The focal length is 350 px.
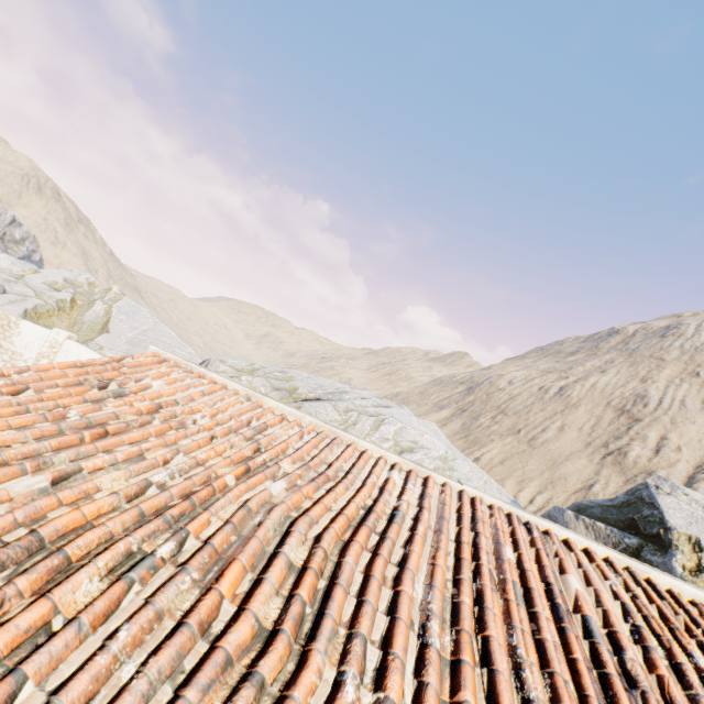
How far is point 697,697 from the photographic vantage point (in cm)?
217

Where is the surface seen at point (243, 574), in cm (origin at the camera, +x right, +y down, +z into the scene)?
(-62, 128, 203)

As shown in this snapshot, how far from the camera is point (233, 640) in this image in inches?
64.2

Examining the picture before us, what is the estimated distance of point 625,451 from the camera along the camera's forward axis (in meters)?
31.4

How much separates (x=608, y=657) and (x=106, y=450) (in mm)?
3721

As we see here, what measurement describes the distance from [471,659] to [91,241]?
9998 centimetres

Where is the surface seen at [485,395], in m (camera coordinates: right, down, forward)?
(19.59, 6.37, 51.59)

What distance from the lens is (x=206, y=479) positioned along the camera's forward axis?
2.73 metres

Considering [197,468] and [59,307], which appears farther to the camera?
[59,307]

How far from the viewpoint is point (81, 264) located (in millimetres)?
66312

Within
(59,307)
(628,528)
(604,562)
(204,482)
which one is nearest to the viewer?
(204,482)

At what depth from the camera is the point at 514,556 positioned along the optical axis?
3041 mm

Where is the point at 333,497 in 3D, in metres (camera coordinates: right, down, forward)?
(-0.15, 1.23, 2.97)

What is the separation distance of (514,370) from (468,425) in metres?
24.3

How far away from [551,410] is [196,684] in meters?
47.9

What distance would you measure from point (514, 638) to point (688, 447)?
41.4 metres

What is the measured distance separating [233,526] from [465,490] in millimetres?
2525

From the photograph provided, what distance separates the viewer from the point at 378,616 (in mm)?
2066

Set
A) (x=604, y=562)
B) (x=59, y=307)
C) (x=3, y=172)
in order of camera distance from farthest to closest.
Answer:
(x=3, y=172), (x=59, y=307), (x=604, y=562)

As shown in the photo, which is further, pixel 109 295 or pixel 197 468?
pixel 109 295

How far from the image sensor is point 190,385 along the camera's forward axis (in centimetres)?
418

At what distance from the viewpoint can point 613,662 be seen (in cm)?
223

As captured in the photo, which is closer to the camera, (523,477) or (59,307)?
(59,307)
